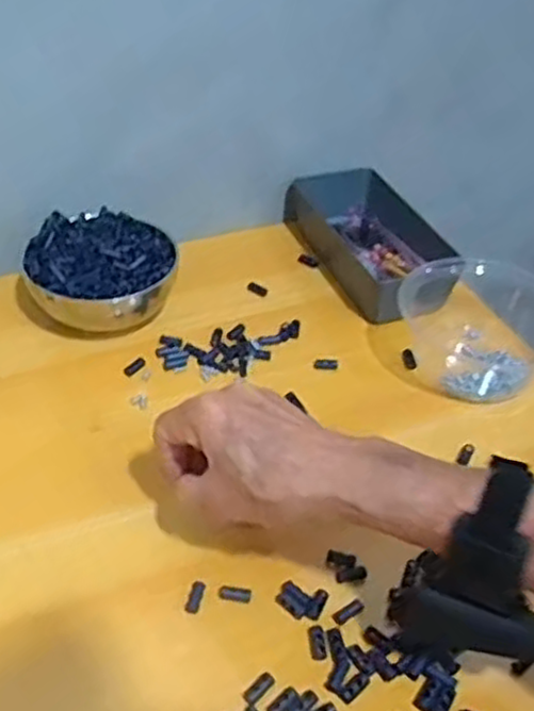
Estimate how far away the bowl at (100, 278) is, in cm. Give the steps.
Opposite edges: (21, 264), (178, 264)
Physical span ~ 13.3 cm
Apparent span = 178 - 21 = 157 px
Focal length ~ 770 px
Distance from the camera = focal length * physical span / apparent span = 770 * 13.3 / 157 = 65.2 cm
